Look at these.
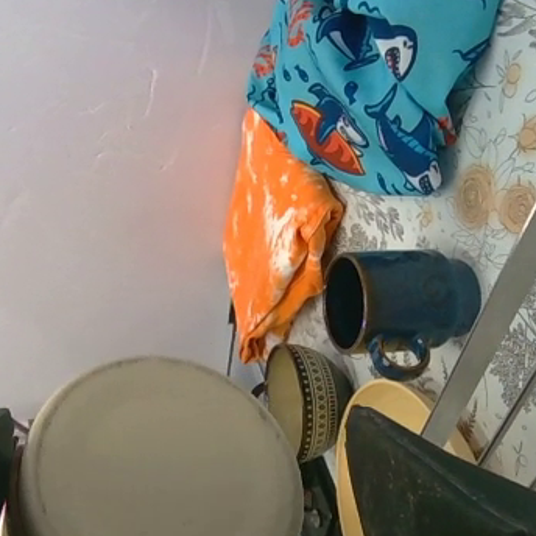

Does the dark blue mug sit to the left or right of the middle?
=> Right
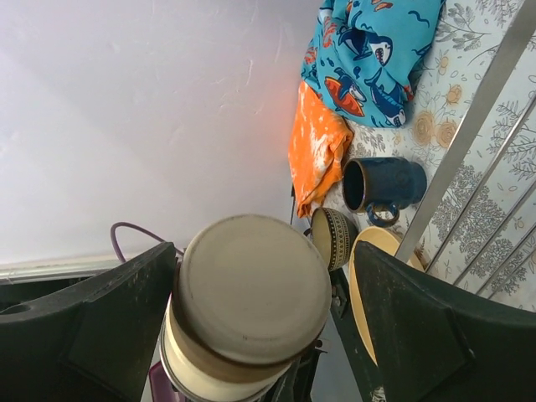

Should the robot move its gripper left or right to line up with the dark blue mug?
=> Right
